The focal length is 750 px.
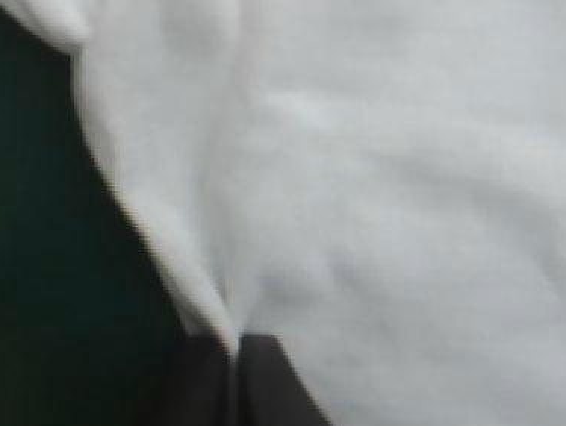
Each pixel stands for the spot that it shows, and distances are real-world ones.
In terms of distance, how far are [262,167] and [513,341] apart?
0.166ft

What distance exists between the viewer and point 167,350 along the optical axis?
0.399 feet

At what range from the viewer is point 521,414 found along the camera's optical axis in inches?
5.10

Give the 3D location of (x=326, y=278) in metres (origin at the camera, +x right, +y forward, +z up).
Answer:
(0.007, 0.121, -0.010)

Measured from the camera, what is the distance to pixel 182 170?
0.378 ft

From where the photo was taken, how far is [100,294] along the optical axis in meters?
0.118

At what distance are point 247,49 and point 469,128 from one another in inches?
1.46

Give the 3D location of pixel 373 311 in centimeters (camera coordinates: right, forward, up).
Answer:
(1.4, 12.3, -1.6)

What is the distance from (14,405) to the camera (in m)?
0.120

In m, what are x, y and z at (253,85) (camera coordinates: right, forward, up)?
(-0.004, 0.113, 0.019)

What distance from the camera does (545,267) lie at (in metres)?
0.125

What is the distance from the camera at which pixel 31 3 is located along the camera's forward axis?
0.339ft

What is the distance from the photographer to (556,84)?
0.121 meters

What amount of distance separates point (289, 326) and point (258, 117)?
1.35 inches

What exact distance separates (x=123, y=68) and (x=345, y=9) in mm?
35

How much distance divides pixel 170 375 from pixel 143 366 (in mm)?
22

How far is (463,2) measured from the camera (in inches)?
4.58

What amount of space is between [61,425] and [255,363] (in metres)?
0.039
